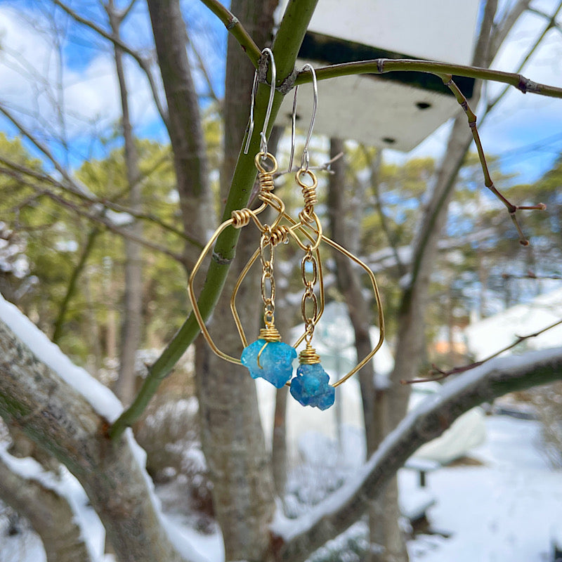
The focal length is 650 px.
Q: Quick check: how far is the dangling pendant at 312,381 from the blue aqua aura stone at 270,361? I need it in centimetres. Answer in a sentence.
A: The real-world distance between the dangling pendant at 312,381 and the blue aqua aura stone at 270,361 is approximately 1 cm.
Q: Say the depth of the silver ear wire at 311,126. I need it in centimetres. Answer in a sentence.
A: The camera is separated from the silver ear wire at 311,126 by 13 cm.
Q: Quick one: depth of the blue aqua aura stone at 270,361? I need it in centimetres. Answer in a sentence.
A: The camera's distance to the blue aqua aura stone at 270,361 comes out to 13 cm.
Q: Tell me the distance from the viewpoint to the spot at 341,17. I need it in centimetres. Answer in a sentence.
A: Along the camera's viewing axis, the spot at 341,17 is 19 cm out.
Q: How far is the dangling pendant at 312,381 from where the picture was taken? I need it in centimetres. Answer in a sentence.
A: From the viewpoint of this photo, the dangling pendant at 312,381 is 13 cm away.
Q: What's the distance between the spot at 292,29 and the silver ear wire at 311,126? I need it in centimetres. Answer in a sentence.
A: Measured in 3D, the distance from the spot at 292,29 to the silver ear wire at 311,126 is 2 cm.
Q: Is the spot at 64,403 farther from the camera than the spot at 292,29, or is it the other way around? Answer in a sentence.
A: Measured from the camera, the farther of the spot at 64,403 and the spot at 292,29 is the spot at 64,403.
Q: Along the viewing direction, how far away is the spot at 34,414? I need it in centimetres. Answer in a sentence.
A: The spot at 34,414 lies at roughly 18 cm from the camera.
